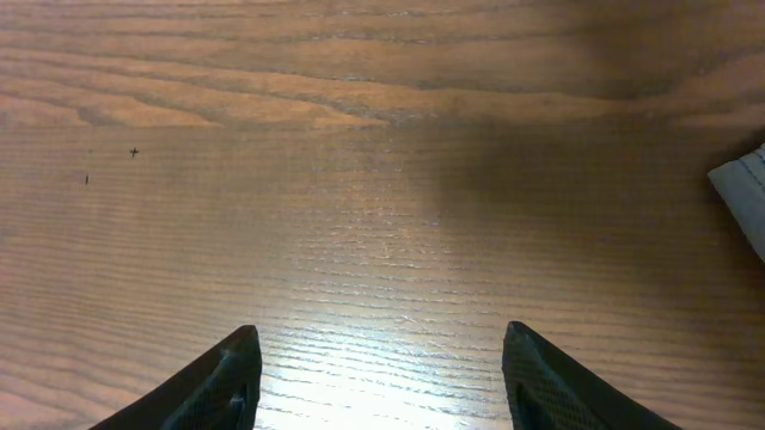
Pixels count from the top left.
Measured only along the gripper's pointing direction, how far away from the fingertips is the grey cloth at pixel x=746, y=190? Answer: The grey cloth at pixel x=746, y=190 is 8.5 centimetres ahead.
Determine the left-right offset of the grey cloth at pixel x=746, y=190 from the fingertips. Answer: Just about 15.8 centimetres right.
